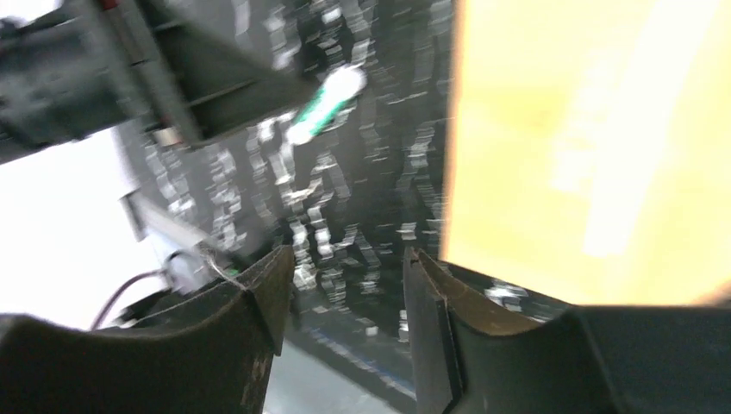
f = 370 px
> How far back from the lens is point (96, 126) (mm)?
208 millimeters.
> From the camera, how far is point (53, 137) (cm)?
19.9 centimeters.
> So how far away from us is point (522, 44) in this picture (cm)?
18.9 centimeters.
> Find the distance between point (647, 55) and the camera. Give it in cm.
16.3 centimeters.
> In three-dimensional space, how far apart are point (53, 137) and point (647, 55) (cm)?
29.6 centimeters.
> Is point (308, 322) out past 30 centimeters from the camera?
Yes.
